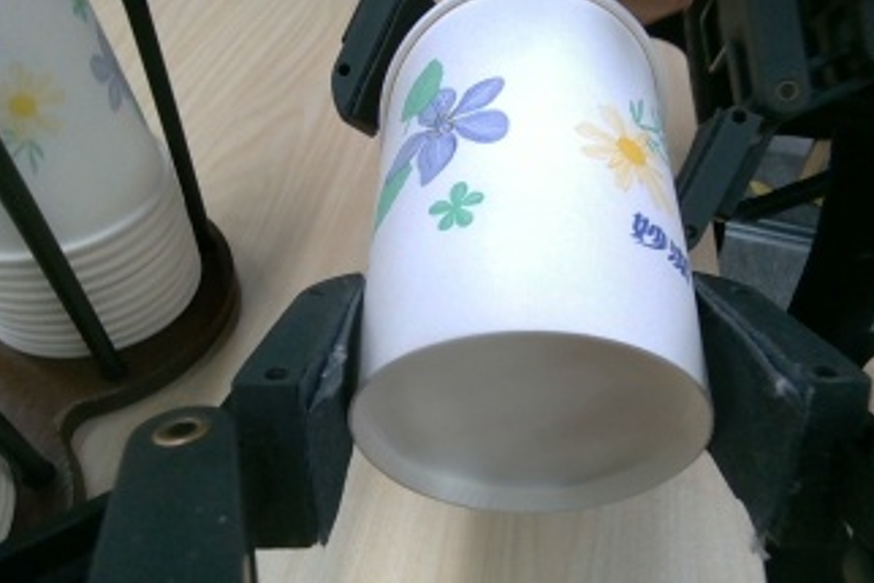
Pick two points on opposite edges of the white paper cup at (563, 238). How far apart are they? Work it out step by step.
True size ≈ 4.5 cm
Endpoints: (370, 268), (679, 220)
Apparent size = √((679 - 370)² + (268 - 220)²) = 313 px
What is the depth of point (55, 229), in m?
0.165
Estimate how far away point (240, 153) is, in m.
0.305
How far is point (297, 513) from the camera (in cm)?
7.1
